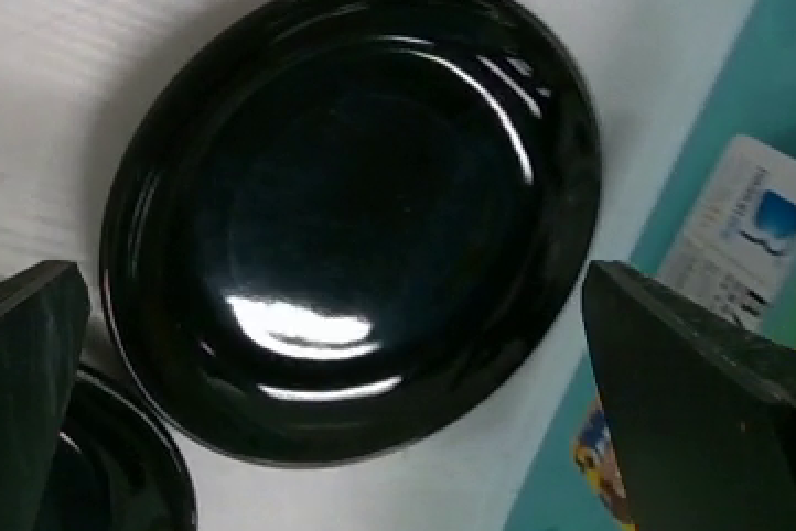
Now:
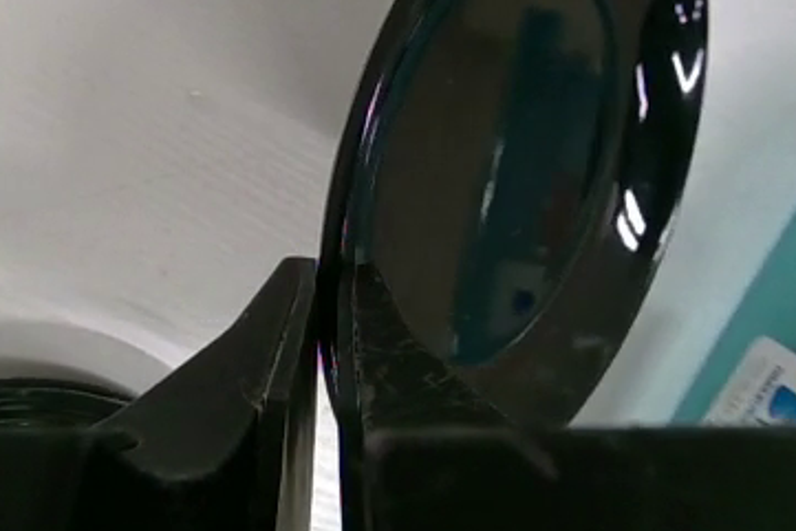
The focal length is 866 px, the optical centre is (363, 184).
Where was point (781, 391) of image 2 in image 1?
[768, 197]
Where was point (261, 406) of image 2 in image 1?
on the gripper
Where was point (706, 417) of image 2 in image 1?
[682, 234]
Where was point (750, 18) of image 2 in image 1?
out of view
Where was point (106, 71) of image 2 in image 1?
out of view
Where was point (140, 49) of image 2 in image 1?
out of view
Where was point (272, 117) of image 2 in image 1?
out of view
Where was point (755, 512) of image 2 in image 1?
on the gripper
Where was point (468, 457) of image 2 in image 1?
on the gripper
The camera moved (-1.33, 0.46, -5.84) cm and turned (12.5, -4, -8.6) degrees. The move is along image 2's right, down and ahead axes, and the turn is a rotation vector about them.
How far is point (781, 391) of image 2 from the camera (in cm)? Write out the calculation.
Same point in image 1: (768, 197)
Lens distortion: small
Without the rotation = (768, 197) rotated by (-12.5, 4, 8.6) degrees = (839, 464)
Disparity in y = 464 - 391 = 73 px
Pixels from centre = 464 - 184 = 280 px
Depth = (focal length * move down - pixels from centre * move ahead) / disparity = (866 * 0.46 - 280 * (-5.84)) / 73 = (398.36 - (-1635.2)) / 73 = 2033.56 / 73 = 27.9 cm
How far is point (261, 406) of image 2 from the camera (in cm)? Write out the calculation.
Same point in image 1: it moves with the camera, so can't triangulate
Estimated depth ~ 8.5 cm
